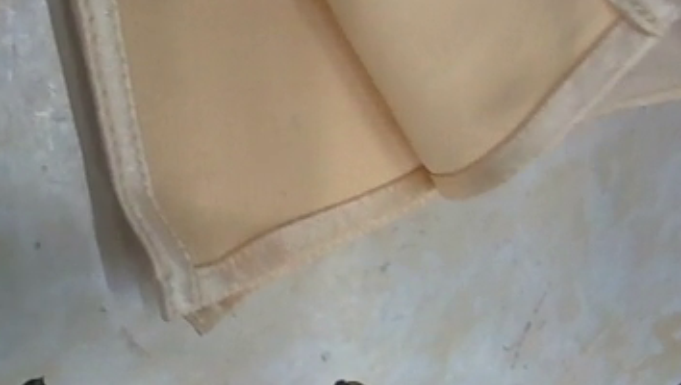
Question: How far apart are the spot at pixel (79,270) and the spot at pixel (349,106) in real space, point to point? Report lengths in millimetres.
Answer: 74

Question: How far is the spot at pixel (99,339) to the spot at pixel (574,366)? Report lengths in millimetres.
Answer: 212

Question: What's the length of the vector from the spot at pixel (345,114) to the spot at pixel (645,339)? Report lengths in millimetres.
Answer: 219

Question: Give me the depth of the spot at pixel (645,339). Report lengths in millimetres.
Answer: 362

Question: Depth to the spot at pixel (79,270), please. Report lengths in millimetres.
Answer: 161

